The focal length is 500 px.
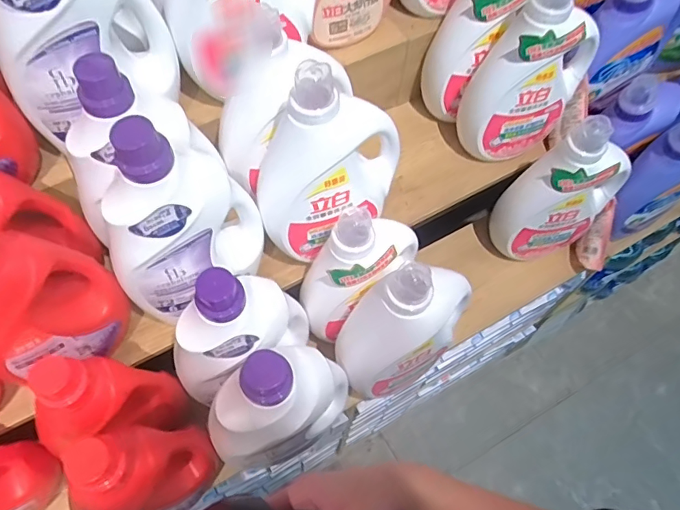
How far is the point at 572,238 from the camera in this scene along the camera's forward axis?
103.2 cm

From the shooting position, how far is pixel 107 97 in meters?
0.602

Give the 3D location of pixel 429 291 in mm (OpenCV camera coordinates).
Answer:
(112, 48, 639)

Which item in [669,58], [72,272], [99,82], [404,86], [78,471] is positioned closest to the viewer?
[78,471]

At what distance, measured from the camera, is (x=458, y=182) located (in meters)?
1.004

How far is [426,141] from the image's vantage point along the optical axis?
1.061 metres

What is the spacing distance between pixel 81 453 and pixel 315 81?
0.491 metres

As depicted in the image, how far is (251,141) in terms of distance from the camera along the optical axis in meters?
0.763

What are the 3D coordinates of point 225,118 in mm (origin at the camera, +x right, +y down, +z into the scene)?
(-177, -206, 783)

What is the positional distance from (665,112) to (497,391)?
1.107 meters

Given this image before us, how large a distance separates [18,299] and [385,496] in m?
0.461

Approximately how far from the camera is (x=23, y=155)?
0.704m

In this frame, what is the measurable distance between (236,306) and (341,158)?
0.782 feet

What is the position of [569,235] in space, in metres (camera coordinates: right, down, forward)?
(0.449, -0.035, 1.017)

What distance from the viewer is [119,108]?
2.036 feet

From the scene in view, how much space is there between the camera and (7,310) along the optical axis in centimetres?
56.3

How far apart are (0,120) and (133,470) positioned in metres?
0.478

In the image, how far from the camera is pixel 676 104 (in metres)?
1.035

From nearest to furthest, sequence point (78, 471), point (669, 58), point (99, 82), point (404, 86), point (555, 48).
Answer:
point (78, 471) → point (99, 82) → point (555, 48) → point (404, 86) → point (669, 58)

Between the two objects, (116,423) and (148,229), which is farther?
(116,423)

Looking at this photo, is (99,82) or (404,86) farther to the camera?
(404,86)

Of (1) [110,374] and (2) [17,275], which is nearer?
(2) [17,275]

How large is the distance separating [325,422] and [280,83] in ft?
1.623
